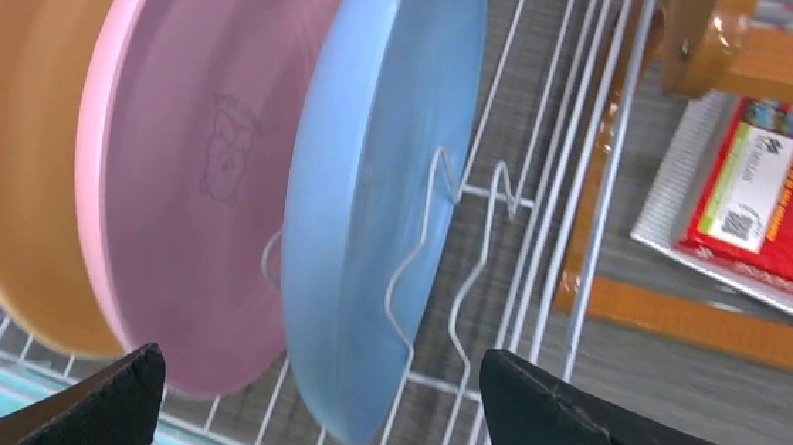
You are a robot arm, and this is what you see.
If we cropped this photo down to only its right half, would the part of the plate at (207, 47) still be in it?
No
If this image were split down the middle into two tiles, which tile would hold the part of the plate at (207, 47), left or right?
Left
